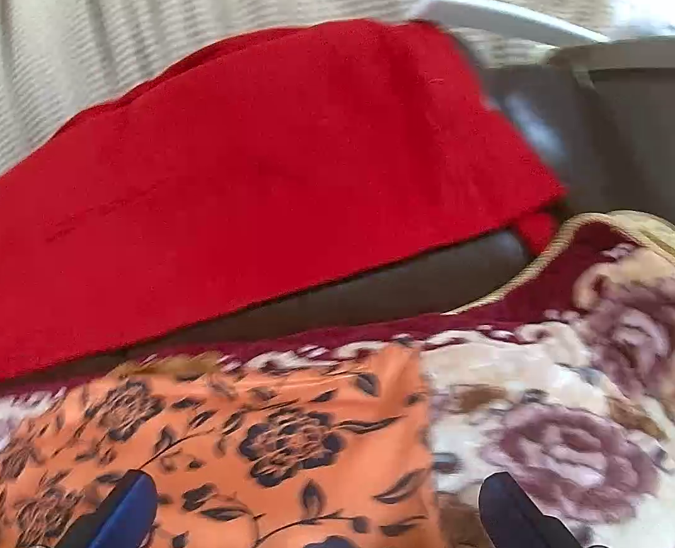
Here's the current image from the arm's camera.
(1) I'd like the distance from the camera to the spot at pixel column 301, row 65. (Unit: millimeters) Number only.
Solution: 546
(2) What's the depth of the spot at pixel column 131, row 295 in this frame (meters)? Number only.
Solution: 0.490
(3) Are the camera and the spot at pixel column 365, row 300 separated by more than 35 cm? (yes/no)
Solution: yes
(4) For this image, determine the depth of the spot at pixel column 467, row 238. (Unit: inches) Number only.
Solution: 18.6
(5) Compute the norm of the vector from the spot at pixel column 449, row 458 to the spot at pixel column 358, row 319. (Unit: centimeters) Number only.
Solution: 23.9
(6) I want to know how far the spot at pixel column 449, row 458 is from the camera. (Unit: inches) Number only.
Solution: 9.5
